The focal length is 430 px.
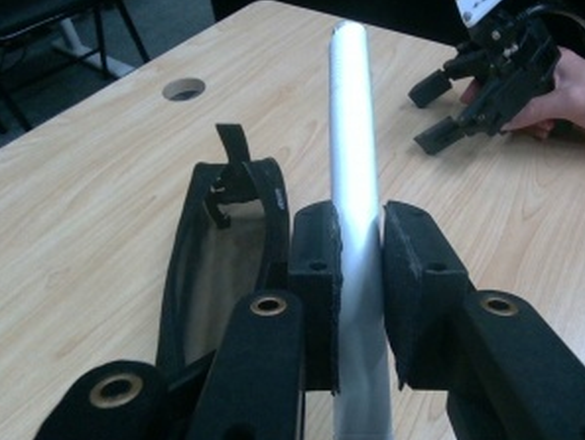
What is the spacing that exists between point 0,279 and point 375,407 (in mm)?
350

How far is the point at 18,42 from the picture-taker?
185.2 cm

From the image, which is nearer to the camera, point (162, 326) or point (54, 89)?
point (162, 326)

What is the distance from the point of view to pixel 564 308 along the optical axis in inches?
11.24

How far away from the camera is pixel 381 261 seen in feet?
0.34

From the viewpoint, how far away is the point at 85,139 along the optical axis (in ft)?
1.49

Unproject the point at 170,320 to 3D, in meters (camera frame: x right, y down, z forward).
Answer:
(-0.062, 0.051, 0.221)

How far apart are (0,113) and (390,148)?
64.10 inches

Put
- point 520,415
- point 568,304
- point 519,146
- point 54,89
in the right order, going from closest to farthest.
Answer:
point 520,415 → point 568,304 → point 519,146 → point 54,89

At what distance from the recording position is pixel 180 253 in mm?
260

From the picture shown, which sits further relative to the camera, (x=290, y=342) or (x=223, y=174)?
(x=223, y=174)

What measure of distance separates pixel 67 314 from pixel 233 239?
0.426ft

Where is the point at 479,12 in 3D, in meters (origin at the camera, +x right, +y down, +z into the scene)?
(0.144, -0.159, 0.321)

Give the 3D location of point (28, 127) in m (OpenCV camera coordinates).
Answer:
(-0.762, -0.268, 1.286)

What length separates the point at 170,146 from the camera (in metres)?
0.44

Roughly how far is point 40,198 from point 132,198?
3.40 inches

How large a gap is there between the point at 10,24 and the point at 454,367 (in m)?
1.38

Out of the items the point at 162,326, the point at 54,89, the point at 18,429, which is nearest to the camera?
the point at 162,326

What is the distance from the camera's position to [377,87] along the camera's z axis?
481 mm

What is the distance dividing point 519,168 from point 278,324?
0.38 m

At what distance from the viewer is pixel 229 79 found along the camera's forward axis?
51.4 cm

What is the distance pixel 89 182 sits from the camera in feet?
1.34

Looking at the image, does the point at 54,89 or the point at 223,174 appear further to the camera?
the point at 54,89
